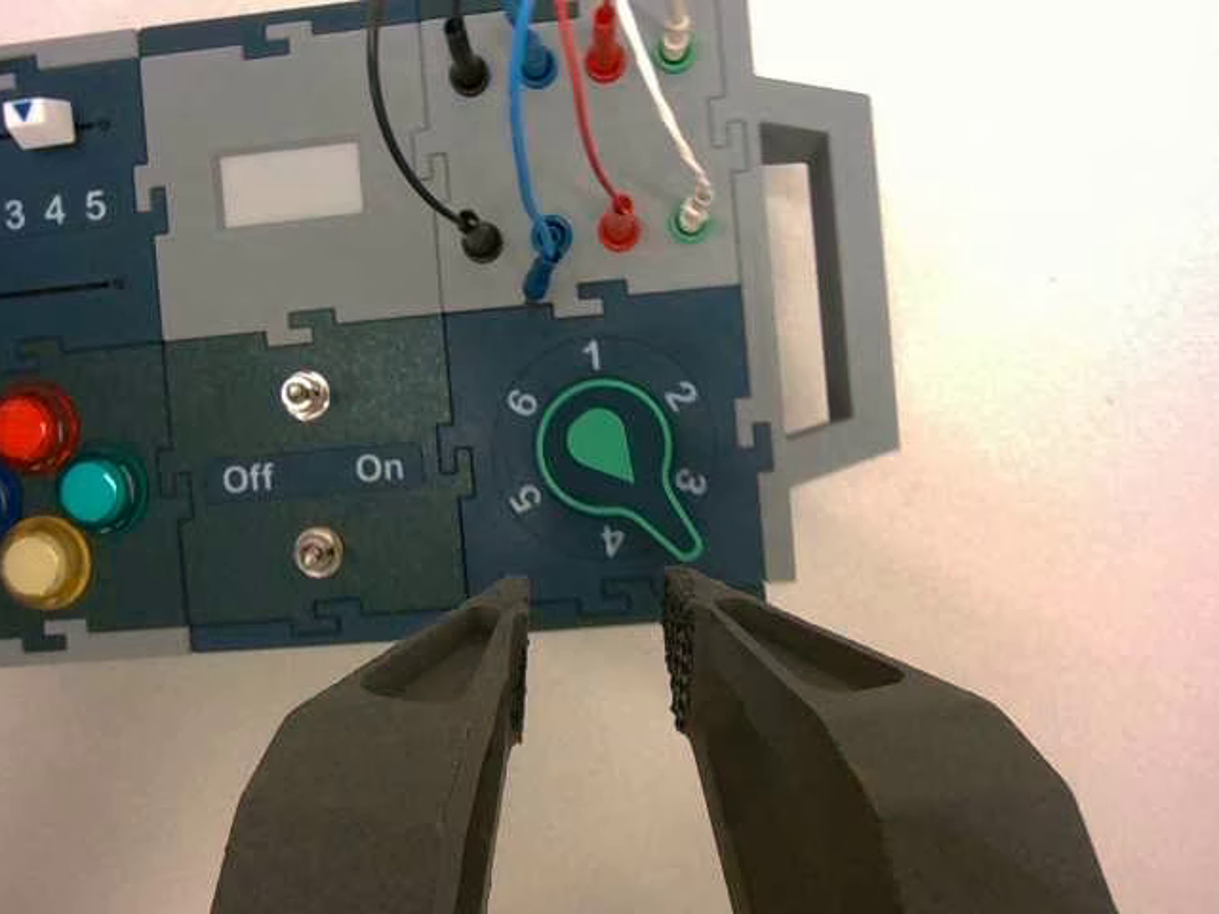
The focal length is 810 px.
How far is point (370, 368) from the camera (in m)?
0.276
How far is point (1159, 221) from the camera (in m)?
0.341
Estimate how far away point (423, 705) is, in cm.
8.4
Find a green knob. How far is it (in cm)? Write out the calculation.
Location: (602, 450)
Edge pixels: (606, 517), (661, 408)
Size in the image = √((661 - 606)² + (517 - 408)²) = 122 px
Real size ≈ 3.7 cm
Distance from the camera = focal length × real size / size in the image = 810 × 3.7 / 122 = 24.6 cm
